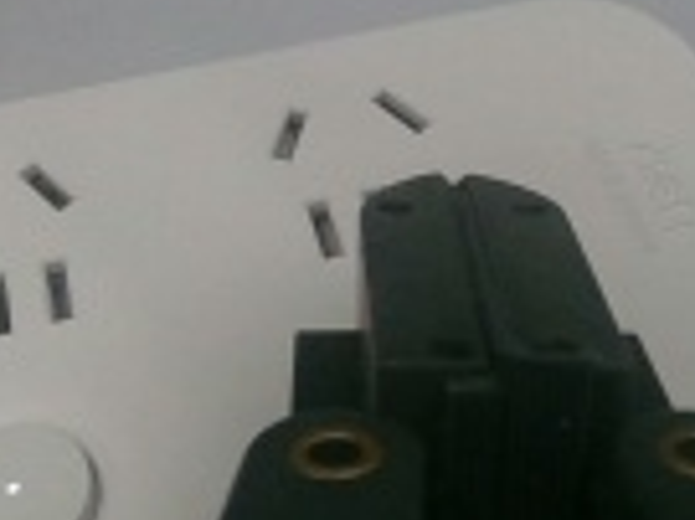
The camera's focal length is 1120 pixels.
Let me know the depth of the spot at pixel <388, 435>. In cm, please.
7.2 cm
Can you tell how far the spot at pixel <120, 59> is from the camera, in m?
0.181 m
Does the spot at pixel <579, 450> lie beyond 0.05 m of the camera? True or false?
true
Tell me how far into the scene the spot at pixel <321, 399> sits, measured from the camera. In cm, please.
8.4 cm
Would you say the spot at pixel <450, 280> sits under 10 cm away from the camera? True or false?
true
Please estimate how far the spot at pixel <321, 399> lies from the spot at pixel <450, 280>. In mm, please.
13 mm
